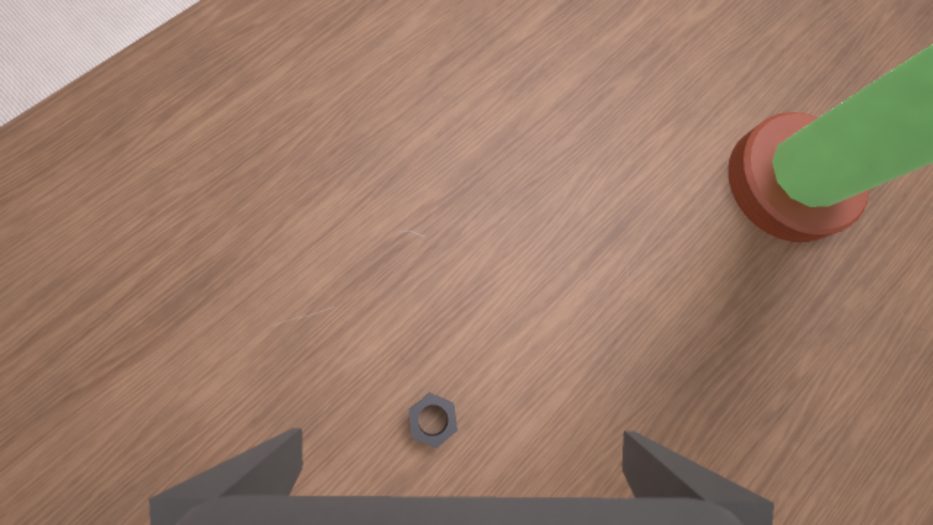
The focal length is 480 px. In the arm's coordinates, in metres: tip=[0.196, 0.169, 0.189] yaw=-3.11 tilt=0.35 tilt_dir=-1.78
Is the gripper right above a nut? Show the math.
Nut: at (445, 432)
Where the gripper would land: (444, 419)
Offset right in the picture: about 0.000 m
Offset up in the picture: about -0.006 m
Picture right, in the arm's axes = (cos(yaw), sin(yaw)) = (cos(-3.11), sin(-3.11)) = (-1.000, -0.032)
Picture up, in the arm's axes = (-sin(yaw), cos(yaw)) = (0.032, -1.000)
Move = offset right * picture right + offset up * picture up = 0.000 * (-1.000, -0.032) + (-0.006) * (0.032, -1.000) = (0.000, 0.006) m
Goal = tip + move = (0.196, 0.169) + (0.000, 0.006) = (0.196, 0.175) m
Distance to move = sqrt(0.000^2 + 0.006^2) = 0.006 m
Lined up (within 0.02 m)? 0.006 < 0.02, so yes
